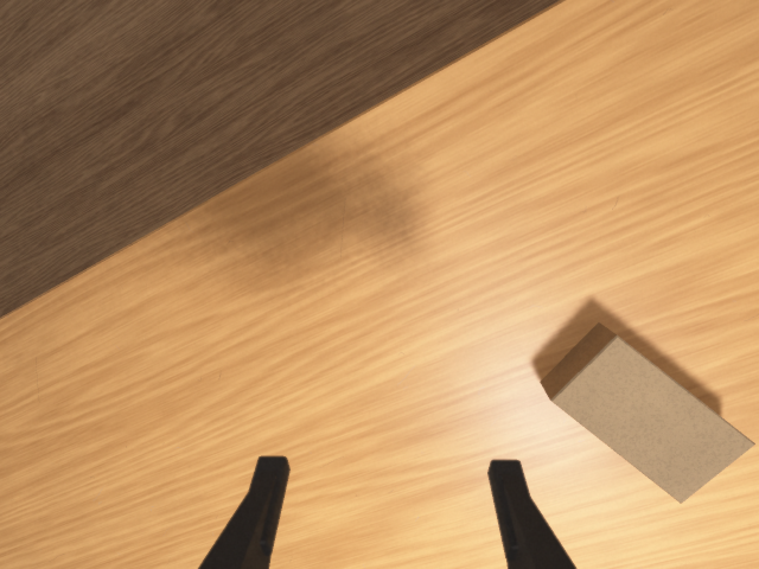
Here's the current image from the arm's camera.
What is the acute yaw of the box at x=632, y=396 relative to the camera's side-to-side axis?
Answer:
37 degrees
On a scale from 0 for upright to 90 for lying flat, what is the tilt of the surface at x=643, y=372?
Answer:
90 degrees
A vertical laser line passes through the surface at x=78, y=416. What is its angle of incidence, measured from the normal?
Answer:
0 degrees
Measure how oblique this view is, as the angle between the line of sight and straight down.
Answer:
14 degrees
